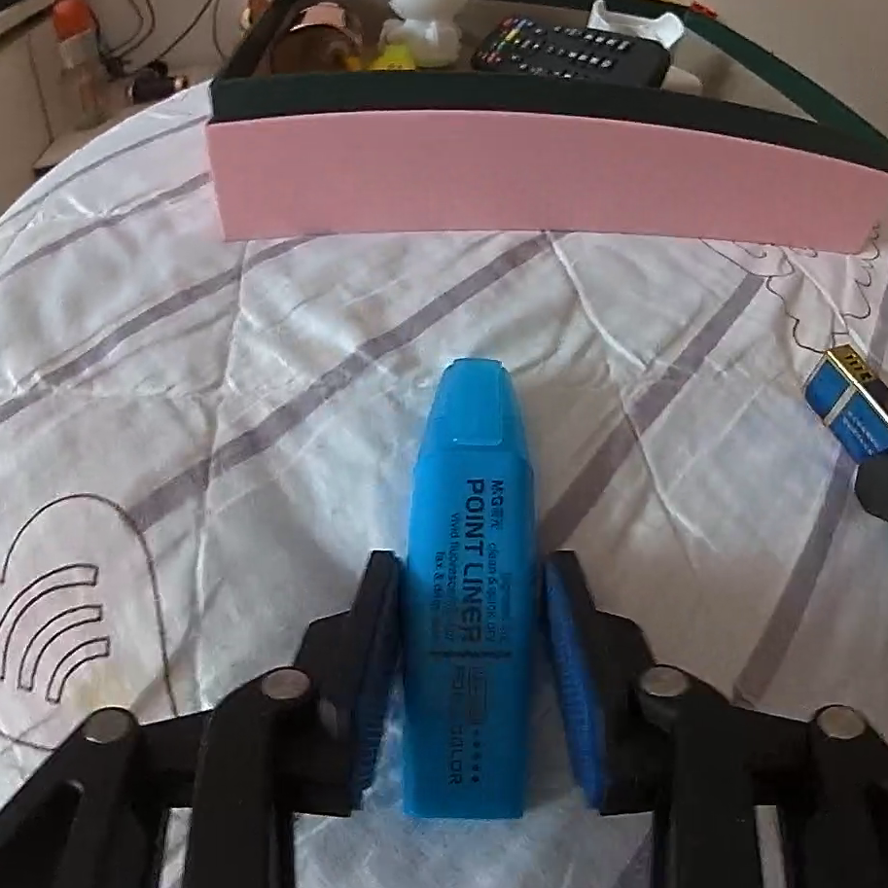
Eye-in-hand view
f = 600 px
the highlighter physical width ... 25 millimeters
the remote z-depth ... 249 millimeters
the highlighter range from camera ... 101 millimeters
camera range to the box ... 200 millimeters
